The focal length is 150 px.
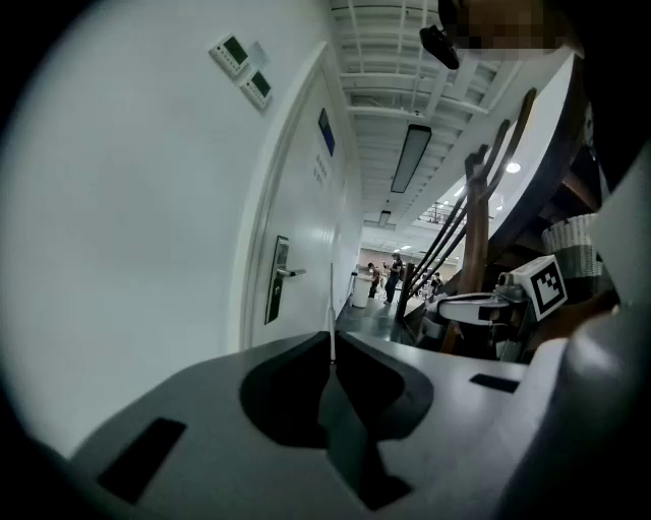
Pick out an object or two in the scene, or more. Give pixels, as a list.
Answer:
- thin key [332, 305]
- corridor [374, 321]

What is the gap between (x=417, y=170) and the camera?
195.1 cm

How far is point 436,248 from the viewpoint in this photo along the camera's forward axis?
2.03 meters

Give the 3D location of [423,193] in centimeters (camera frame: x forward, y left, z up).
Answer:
(252.2, -181.8, 124.2)

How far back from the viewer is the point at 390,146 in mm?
1648

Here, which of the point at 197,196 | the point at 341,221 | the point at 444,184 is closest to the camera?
the point at 197,196

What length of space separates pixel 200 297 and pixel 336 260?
54.10 inches

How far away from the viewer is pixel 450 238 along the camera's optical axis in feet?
5.53

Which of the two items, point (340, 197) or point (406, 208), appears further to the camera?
point (406, 208)

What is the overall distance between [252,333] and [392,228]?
5600 mm

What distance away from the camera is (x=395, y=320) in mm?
2799

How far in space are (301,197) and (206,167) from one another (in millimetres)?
437

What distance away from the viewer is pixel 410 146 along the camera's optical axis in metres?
1.17

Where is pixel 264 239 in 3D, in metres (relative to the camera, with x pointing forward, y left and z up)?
(0.445, 0.192, 0.059)

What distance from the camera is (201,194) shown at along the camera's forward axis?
22.4 cm

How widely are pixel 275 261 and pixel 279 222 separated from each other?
13.4 centimetres

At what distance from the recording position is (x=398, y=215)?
13.790 ft
